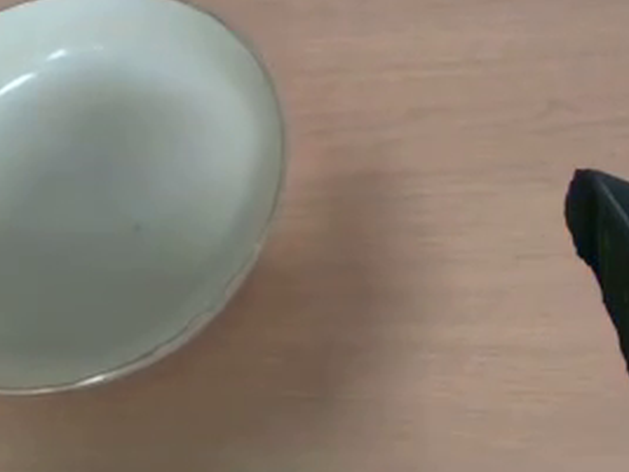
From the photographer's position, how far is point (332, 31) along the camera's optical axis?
11.07 inches

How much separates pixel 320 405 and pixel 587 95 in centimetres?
13.6

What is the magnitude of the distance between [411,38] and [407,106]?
0.103ft

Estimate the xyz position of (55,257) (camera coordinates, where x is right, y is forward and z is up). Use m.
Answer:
(-0.083, 0.237, -0.007)

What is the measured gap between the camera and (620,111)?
257 mm

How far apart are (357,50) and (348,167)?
52 mm

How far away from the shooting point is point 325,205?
9.58 inches

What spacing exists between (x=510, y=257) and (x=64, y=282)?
0.441 feet

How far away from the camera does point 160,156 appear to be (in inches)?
10.00

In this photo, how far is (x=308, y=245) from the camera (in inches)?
9.33

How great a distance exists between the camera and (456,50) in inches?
10.78

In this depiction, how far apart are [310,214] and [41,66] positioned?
0.356ft

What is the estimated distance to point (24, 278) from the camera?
0.233m

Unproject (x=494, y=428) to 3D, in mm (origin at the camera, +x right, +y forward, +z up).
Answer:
(46, 208, -50)

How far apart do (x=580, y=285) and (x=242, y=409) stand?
3.99 inches

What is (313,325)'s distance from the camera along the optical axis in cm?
22.4

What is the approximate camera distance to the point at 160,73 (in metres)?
0.261

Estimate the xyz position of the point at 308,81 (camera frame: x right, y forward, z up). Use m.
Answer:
(-0.003, 0.270, 0.055)
